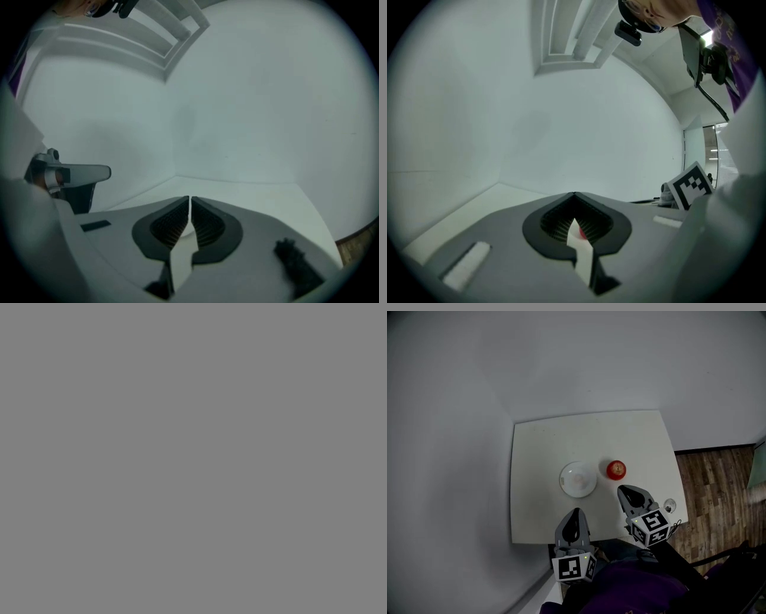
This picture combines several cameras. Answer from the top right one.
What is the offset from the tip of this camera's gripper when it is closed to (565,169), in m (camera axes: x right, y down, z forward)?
(-0.080, 0.072, 0.467)

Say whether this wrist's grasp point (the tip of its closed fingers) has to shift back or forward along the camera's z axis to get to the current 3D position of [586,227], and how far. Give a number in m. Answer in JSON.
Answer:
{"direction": "back", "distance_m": 0.027}

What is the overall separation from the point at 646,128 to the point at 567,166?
957mm

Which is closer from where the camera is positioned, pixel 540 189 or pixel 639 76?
pixel 540 189

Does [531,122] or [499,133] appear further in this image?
[531,122]

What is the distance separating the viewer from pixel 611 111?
71.3 centimetres

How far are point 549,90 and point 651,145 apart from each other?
1170mm

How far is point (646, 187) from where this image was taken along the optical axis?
80.8 cm

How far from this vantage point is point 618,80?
0.789 meters

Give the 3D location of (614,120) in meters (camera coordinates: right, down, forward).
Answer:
(0.323, -0.260, 0.713)

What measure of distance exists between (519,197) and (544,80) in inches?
32.01

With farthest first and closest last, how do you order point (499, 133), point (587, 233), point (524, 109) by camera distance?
point (524, 109)
point (499, 133)
point (587, 233)

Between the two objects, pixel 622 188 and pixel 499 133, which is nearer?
pixel 499 133

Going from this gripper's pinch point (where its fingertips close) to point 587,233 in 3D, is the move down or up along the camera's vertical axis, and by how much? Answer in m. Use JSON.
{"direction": "down", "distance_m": 0.042}

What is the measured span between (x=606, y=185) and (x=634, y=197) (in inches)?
15.67

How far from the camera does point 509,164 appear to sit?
1.583 ft

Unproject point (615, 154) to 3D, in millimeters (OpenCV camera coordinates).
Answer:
(316, 29, 694)

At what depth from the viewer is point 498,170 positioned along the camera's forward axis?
0.442m

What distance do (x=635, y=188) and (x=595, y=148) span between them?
609 mm

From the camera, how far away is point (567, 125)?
0.599 metres

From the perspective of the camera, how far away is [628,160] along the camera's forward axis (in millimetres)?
736

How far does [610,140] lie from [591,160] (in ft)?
0.765

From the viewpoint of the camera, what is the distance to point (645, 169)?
80.2 centimetres

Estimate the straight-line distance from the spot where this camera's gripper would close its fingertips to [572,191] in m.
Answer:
0.522

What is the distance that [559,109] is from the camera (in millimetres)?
589

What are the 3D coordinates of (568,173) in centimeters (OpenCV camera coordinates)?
(-5.3, 15.4, 58.1)

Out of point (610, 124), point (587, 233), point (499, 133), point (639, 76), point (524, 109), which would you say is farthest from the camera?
point (639, 76)
